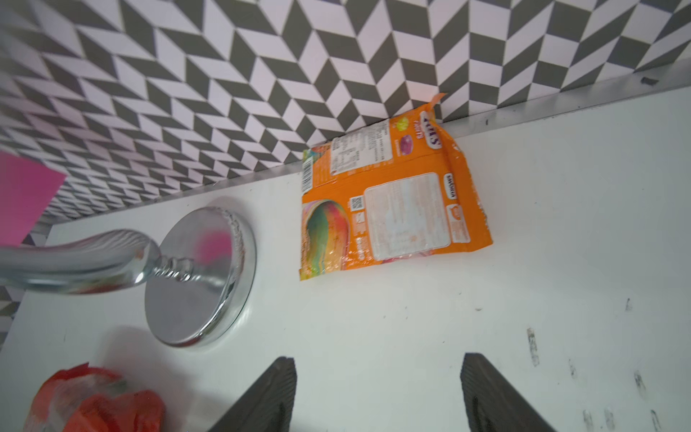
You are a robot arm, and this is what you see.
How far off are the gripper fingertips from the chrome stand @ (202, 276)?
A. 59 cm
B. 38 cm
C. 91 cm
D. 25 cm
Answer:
D.
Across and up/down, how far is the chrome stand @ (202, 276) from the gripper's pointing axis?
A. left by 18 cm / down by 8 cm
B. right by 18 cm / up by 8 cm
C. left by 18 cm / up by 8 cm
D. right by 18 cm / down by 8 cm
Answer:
A.
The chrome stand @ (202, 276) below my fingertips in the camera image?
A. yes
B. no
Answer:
B.
